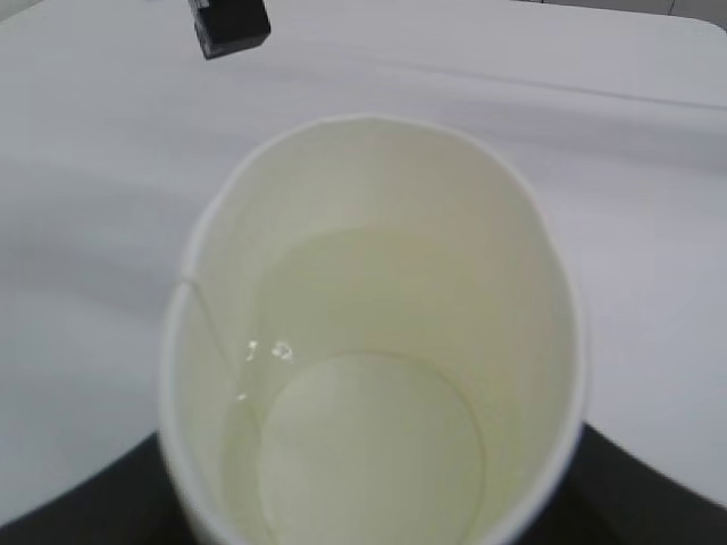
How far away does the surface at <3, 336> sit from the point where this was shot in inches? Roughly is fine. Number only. 9
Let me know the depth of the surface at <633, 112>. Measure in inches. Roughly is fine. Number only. 14
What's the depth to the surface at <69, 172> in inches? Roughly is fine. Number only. 12
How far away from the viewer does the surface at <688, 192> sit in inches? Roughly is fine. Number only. 12
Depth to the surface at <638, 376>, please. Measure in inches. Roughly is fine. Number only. 8
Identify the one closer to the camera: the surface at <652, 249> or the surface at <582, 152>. surface at <652, 249>
